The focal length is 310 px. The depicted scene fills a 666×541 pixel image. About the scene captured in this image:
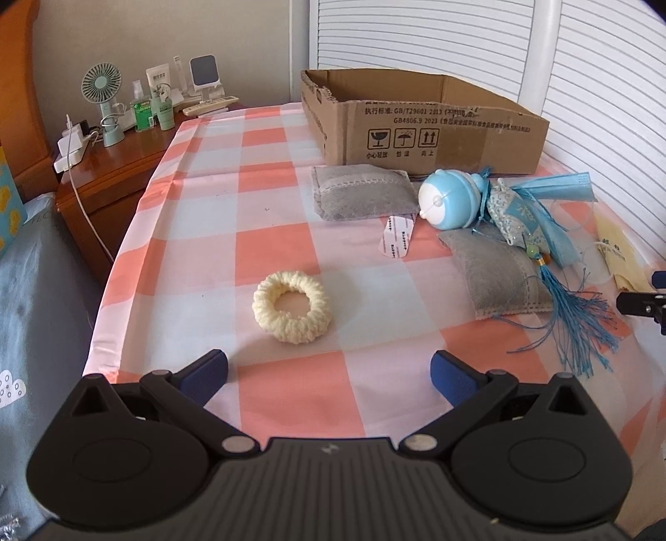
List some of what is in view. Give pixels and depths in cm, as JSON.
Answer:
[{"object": "counter", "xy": [266, 175], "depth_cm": 28.2}, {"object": "cream scrunchie", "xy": [292, 307], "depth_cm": 17.3}]

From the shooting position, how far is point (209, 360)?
0.406 ft

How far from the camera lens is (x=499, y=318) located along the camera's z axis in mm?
167

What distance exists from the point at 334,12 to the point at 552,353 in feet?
3.318

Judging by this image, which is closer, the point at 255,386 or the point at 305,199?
the point at 255,386

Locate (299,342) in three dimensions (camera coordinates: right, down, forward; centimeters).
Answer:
(-1.5, 3.2, 15.6)

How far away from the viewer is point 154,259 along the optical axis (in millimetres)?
200

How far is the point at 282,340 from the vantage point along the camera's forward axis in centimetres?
15.4

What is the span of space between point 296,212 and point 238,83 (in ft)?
2.853

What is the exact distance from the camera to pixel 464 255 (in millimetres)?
189

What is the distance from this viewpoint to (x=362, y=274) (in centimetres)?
19.7

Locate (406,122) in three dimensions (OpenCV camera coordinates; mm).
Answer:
(65, -133, 234)

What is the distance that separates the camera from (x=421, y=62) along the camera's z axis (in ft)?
1.892

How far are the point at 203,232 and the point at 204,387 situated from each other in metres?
0.142

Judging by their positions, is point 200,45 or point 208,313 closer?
point 208,313

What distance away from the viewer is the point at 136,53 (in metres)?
0.566

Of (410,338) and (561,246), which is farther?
(561,246)

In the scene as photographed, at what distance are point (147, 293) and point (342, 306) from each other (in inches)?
4.96
